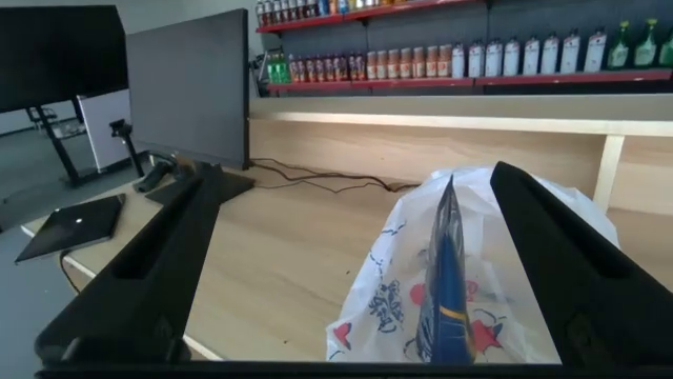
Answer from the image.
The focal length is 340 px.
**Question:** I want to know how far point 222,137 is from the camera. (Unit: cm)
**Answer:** 68.5 cm

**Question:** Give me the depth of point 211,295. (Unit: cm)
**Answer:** 48.7 cm

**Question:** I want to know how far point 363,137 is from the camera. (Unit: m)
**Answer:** 0.750 m

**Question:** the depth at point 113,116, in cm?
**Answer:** 130.4 cm

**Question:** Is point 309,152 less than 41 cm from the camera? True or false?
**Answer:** false

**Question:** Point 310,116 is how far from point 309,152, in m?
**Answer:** 0.150 m

